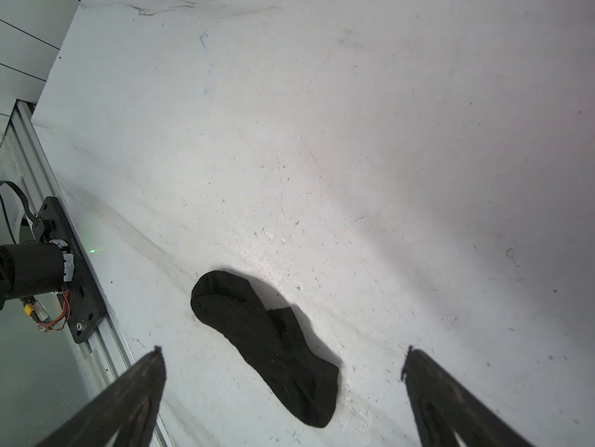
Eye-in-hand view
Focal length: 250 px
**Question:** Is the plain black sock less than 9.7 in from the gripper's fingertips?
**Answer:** Yep

